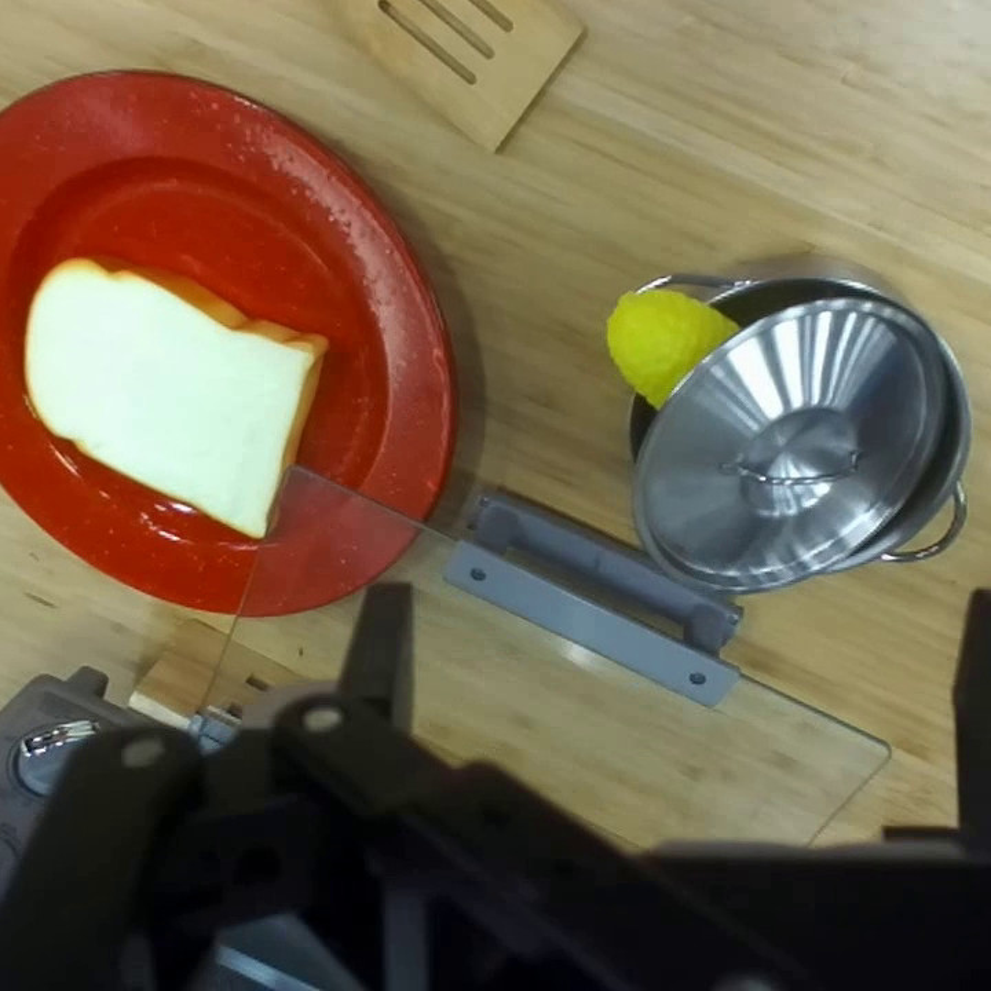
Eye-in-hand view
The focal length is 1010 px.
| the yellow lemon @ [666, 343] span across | 3.5 centimeters |
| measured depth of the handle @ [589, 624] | 43.1 centimeters |
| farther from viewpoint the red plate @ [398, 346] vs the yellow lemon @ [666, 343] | the red plate |
